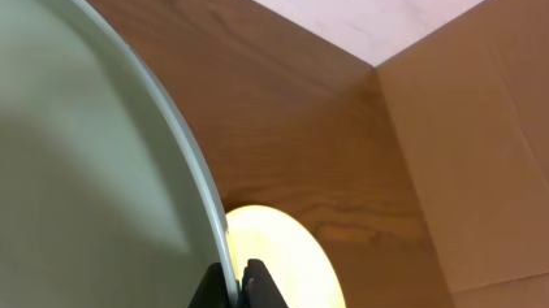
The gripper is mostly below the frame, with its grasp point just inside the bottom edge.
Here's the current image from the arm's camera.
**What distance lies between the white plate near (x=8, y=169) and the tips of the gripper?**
7.9 centimetres

